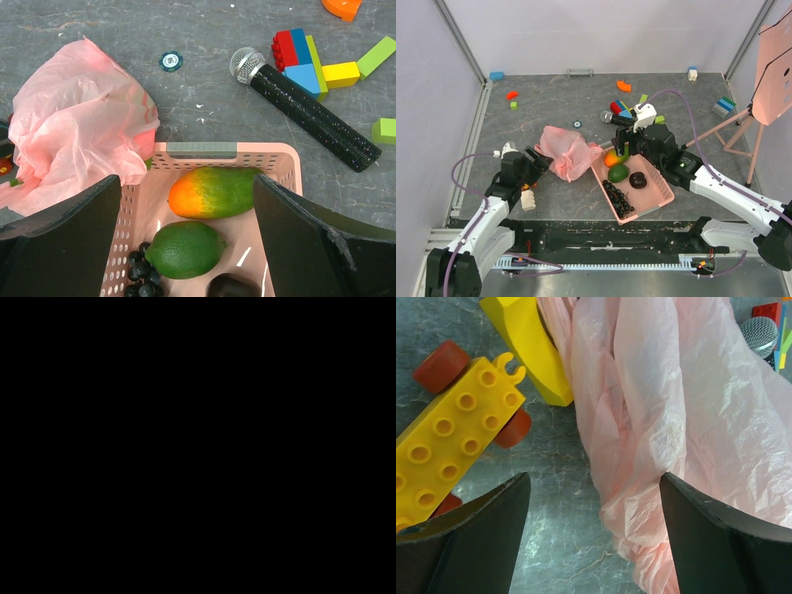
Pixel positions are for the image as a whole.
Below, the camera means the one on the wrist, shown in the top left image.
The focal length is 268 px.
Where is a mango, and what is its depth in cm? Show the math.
Location: (212, 192)
Edges: (215, 166), (215, 218)
Span in pixels = 218 - 166 = 52 px
Physical span ≈ 6.2 cm
Depth = focal length · physical span / span in pixels = 268 · 6.2 / 52 = 32.0 cm
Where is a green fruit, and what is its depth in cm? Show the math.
Location: (184, 249)
Edges: (160, 274), (208, 226)
Span in pixels = √((208 - 160)² + (274 - 226)²) = 68 px
Physical span ≈ 7.4 cm
Depth = focal length · physical span / span in pixels = 268 · 7.4 / 68 = 29.2 cm
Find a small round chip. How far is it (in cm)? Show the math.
Location: (170, 60)
Edges: (162, 69), (178, 53)
Span in pixels = √((178 - 162)² + (69 - 53)²) = 23 px
Physical span ≈ 3.9 cm
Depth = focal length · physical span / span in pixels = 268 · 3.9 / 23 = 45.4 cm
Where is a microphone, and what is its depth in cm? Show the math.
Location: (305, 114)
Edges: (232, 54), (371, 163)
Span in pixels = √((371 - 232)² + (163 - 54)²) = 177 px
Physical span ≈ 22.6 cm
Depth = focal length · physical span / span in pixels = 268 · 22.6 / 177 = 34.2 cm
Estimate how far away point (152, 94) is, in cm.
42.9
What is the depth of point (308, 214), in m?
0.088
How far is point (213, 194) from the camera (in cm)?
30.7
